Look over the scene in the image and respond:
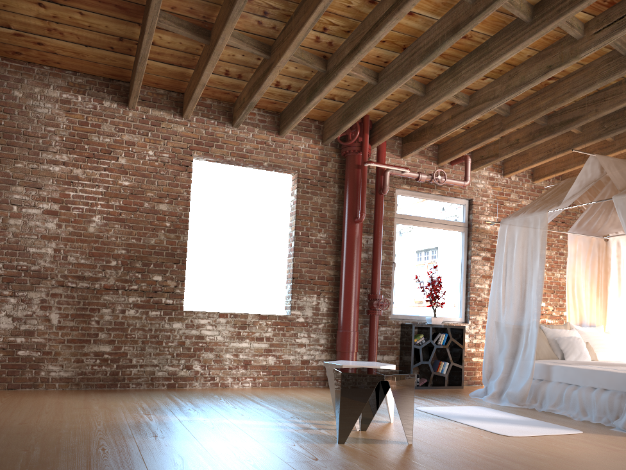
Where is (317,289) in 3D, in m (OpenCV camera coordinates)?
(0.06, 0.68, 7.11)

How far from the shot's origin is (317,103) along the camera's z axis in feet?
20.3

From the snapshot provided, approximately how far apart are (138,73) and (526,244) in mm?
4421

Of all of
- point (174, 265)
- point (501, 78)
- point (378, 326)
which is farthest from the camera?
point (378, 326)

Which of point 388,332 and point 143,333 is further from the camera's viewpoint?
point 388,332

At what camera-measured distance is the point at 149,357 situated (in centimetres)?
627

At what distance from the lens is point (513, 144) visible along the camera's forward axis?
7.45 meters

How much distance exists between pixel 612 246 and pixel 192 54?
566 centimetres

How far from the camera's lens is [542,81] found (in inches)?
217

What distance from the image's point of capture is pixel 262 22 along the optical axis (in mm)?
5263

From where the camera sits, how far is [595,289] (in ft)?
23.7

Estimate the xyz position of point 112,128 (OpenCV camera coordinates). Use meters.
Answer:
(-2.19, -1.16, 6.44)

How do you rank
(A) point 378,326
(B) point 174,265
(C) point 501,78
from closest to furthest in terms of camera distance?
(C) point 501,78 → (B) point 174,265 → (A) point 378,326

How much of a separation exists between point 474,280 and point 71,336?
5.30 m

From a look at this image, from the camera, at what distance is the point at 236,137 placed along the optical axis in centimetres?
696

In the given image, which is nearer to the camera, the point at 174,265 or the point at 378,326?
the point at 174,265

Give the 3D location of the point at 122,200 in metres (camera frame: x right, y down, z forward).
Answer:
(-2.09, -0.37, 6.38)

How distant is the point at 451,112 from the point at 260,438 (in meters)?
4.57

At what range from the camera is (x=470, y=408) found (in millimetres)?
5588

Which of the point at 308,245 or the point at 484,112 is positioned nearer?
the point at 484,112

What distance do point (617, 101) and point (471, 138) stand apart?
181 centimetres

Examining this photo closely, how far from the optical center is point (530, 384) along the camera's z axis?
572 centimetres

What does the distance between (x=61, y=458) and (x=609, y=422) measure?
14.5ft
